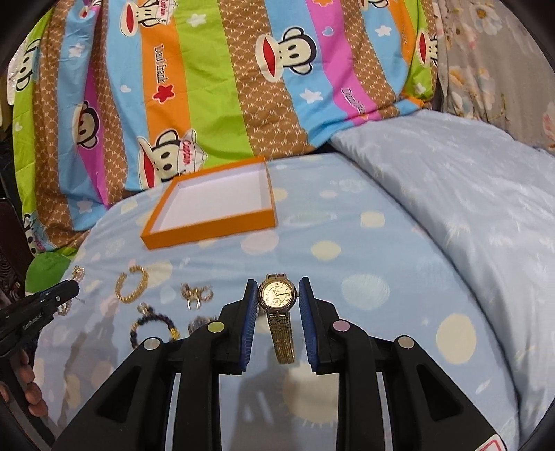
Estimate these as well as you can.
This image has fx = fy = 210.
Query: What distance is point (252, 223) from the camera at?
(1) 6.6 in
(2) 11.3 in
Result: (2)
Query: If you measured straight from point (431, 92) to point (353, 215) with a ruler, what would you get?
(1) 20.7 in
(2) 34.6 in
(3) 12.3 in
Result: (2)
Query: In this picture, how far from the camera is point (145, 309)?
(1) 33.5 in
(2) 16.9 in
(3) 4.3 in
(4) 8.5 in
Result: (4)
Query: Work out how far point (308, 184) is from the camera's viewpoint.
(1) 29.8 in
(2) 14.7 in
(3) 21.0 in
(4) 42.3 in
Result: (2)
